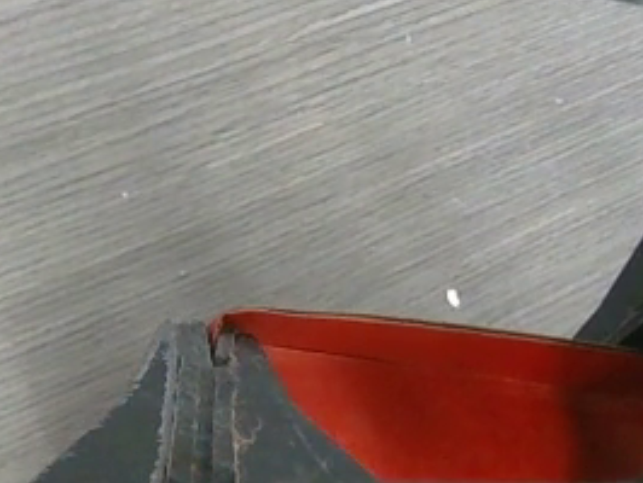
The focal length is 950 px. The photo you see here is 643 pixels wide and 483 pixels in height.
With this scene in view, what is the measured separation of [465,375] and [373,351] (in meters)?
0.017

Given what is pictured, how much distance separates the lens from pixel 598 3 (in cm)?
33.2

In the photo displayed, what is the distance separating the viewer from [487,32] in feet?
1.017

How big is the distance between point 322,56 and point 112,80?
0.212 ft

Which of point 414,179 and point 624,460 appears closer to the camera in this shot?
point 624,460

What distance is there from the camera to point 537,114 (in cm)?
30.6

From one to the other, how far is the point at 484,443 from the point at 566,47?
0.194 meters

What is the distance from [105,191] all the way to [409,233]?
0.285 ft

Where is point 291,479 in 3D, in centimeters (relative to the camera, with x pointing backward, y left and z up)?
(-8.7, 0.3, -2.2)

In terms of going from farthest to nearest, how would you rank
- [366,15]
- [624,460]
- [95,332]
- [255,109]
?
[366,15] → [255,109] → [95,332] → [624,460]

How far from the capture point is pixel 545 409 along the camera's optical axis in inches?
6.51

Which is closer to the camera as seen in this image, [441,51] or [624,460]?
[624,460]

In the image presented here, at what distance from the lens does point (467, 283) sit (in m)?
0.275

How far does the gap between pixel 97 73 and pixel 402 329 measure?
0.447 ft

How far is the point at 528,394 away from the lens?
0.165m

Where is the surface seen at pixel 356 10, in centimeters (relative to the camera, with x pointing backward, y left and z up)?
(-29.5, -1.0, 7.1)

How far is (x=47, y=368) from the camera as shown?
22.4 cm

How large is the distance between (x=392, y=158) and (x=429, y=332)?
0.127m

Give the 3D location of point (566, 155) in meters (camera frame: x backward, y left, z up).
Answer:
(-0.304, -0.076, 0.027)

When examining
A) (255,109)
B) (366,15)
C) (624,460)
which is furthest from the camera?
(366,15)

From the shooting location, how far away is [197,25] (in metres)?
0.273

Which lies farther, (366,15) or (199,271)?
(366,15)

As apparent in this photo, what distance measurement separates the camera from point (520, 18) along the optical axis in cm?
31.8
